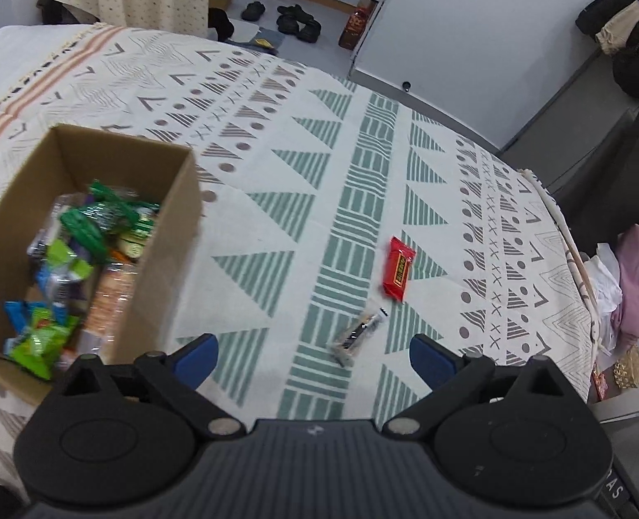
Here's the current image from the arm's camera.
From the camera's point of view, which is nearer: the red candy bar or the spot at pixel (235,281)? spot at pixel (235,281)
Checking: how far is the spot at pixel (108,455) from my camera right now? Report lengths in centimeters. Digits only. 4.1
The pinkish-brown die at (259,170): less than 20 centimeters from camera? Not in this picture
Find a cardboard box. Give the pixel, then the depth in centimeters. (173,236), 19.9 centimeters
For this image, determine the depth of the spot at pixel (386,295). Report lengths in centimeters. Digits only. 31.6
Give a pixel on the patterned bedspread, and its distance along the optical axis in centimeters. (276,220), 31.5 centimeters
